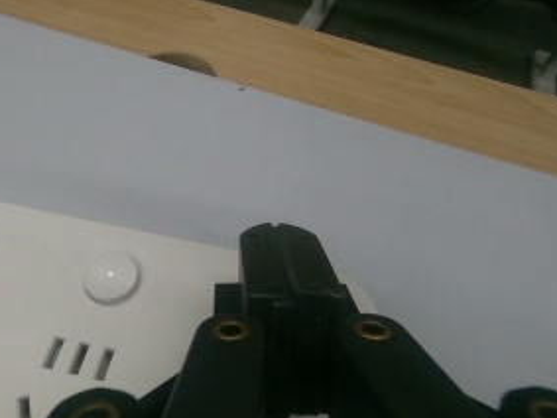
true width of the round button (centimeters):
1.4
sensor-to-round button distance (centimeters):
10.7
